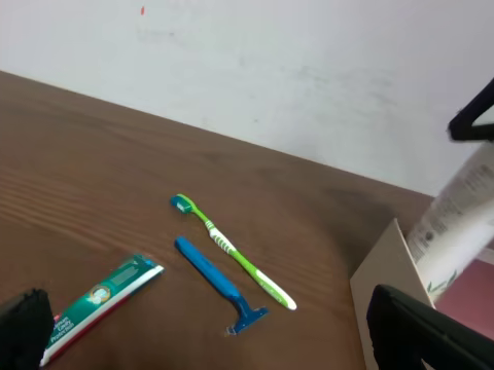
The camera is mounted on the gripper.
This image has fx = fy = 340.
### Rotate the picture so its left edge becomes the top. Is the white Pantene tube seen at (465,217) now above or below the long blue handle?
below

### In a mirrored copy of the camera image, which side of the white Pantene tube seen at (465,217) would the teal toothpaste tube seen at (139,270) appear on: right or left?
right

